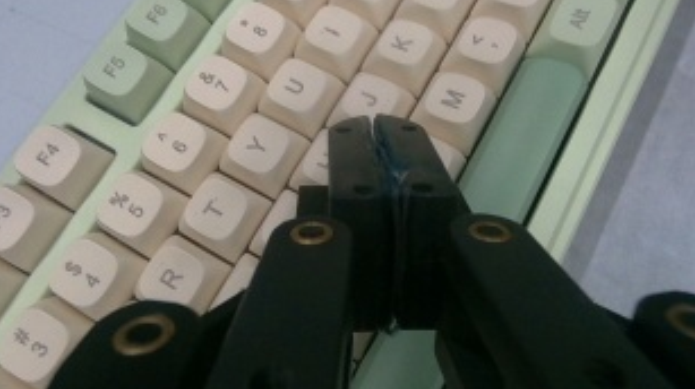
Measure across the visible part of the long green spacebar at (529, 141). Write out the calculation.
Real size ≈ 1.6 cm
Opposite edges: (491, 122), (554, 154)
Size in the image = sqrt((554 - 491)^2 + (154 - 122)^2) = 71 px
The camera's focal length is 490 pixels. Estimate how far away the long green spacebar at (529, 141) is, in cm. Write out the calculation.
Depth = focal length * real size / size in the image = 490 * 1.6 / 71 = 11.0 cm
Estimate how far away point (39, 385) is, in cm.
10.9
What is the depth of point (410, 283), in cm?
8.7
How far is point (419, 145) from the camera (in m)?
0.098
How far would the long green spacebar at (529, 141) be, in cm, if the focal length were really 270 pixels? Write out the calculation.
Depth = focal length * real size / size in the image = 270 * 1.6 / 71 = 6.1 cm
